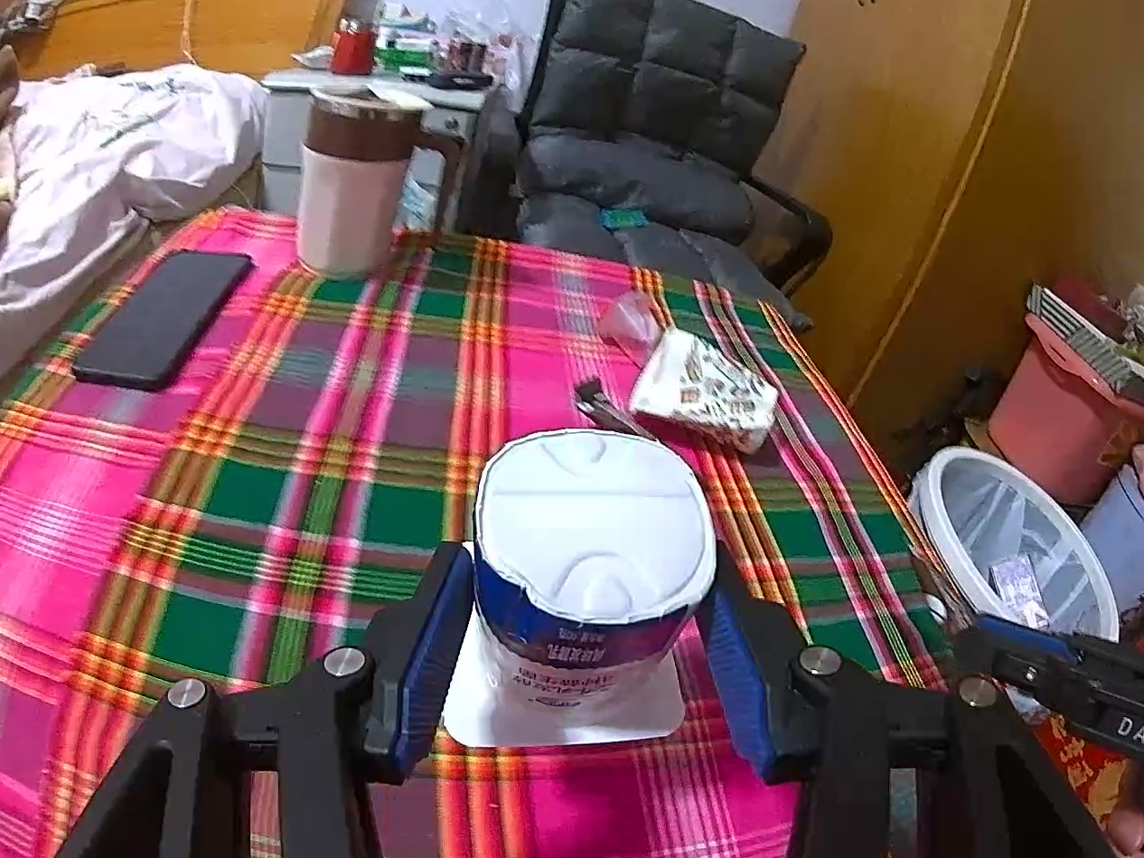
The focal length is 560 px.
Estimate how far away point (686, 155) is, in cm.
88.8
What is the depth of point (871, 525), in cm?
31.4
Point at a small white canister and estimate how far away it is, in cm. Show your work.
Pixel: (593, 528)
Edges: (474, 570), (714, 570)
Span in pixels = 714 − 474 = 240 px
True span ≈ 4.4 cm
Depth = focal length × true span ÷ span in pixels = 560 × 4.4 ÷ 240 = 10.3 cm
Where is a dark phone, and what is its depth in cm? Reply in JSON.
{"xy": [141, 344], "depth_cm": 25.5}
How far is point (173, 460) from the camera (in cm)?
21.1
